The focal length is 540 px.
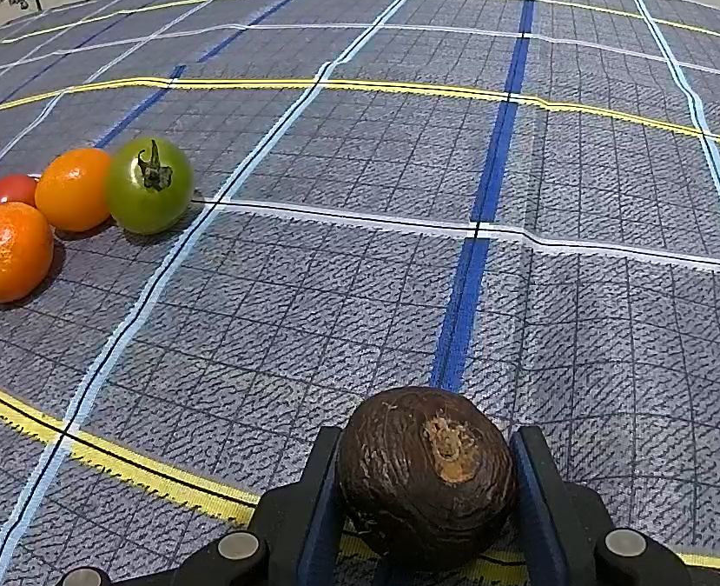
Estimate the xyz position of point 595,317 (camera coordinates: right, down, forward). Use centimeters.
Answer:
(6.9, 0.7, 14.7)

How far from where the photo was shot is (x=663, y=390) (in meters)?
0.13

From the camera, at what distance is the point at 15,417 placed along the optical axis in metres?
0.14

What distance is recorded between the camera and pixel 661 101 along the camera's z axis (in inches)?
9.62

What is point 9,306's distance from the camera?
0.18m

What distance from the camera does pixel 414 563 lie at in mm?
98

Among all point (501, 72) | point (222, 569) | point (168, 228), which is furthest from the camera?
point (501, 72)

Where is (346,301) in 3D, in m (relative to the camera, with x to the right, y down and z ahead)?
(-0.004, 0.003, 0.163)

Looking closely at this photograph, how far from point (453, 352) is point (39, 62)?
0.52 m

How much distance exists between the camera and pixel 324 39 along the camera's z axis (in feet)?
1.09

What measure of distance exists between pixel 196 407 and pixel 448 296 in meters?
0.08

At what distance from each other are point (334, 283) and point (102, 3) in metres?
0.65

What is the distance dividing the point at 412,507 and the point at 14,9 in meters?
1.85

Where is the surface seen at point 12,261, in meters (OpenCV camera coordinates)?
(-0.129, -0.012, 0.167)

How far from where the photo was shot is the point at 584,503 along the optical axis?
0.08 metres

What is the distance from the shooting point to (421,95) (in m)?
0.26

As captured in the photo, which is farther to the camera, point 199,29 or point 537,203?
point 199,29

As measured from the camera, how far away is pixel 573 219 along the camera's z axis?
0.589ft

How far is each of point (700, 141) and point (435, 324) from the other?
17.6cm

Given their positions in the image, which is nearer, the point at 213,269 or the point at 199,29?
the point at 213,269

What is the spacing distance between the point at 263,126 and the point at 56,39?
43.6cm

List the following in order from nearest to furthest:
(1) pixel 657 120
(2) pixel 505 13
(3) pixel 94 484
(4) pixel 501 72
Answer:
(3) pixel 94 484 → (1) pixel 657 120 → (4) pixel 501 72 → (2) pixel 505 13

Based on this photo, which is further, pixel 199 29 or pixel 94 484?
pixel 199 29
